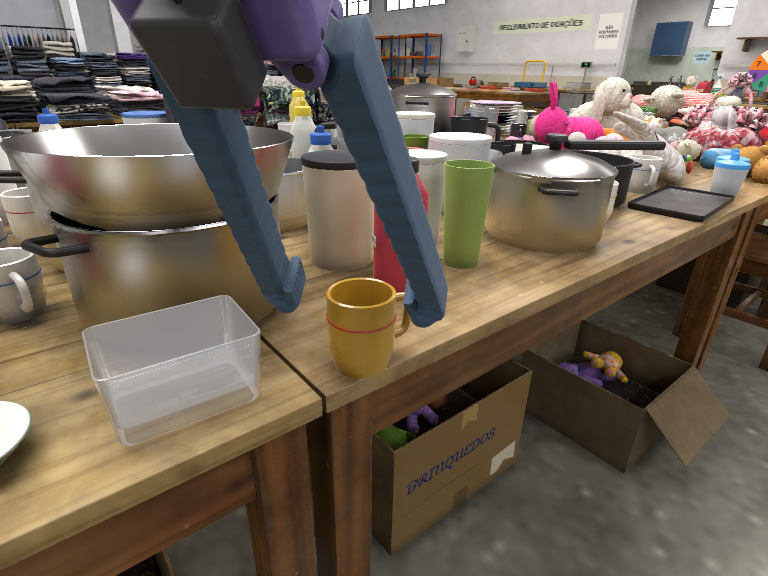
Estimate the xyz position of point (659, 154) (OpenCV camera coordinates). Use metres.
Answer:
(0.810, -0.392, 1.359)

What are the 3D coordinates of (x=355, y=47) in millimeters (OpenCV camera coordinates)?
(-12, -99, 190)

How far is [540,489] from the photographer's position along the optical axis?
4.381 ft

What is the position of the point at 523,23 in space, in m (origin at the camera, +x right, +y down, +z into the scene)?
(2.534, -4.804, 8.401)

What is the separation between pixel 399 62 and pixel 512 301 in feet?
38.518

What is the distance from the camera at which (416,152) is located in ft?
2.797

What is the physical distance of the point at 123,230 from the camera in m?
0.502

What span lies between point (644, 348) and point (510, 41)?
28.577 feet

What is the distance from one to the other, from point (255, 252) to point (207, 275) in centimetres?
20.2

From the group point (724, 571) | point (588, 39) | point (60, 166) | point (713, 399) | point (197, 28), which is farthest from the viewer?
point (588, 39)

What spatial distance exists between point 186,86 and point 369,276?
59.7 centimetres

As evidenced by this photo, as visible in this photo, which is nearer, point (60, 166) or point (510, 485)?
point (60, 166)

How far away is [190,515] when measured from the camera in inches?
17.76

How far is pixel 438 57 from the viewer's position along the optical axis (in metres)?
9.995

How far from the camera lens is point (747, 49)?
6.020m

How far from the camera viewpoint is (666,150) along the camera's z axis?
53.59 inches

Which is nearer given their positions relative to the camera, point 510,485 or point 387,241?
point 387,241

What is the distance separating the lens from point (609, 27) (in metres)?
7.303

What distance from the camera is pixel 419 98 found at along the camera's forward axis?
136.0cm

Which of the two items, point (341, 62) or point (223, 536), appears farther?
point (223, 536)

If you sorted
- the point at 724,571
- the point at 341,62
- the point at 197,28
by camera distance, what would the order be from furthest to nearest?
the point at 724,571 → the point at 341,62 → the point at 197,28

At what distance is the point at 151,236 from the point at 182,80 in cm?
36.4

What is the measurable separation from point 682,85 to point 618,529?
434.98 inches
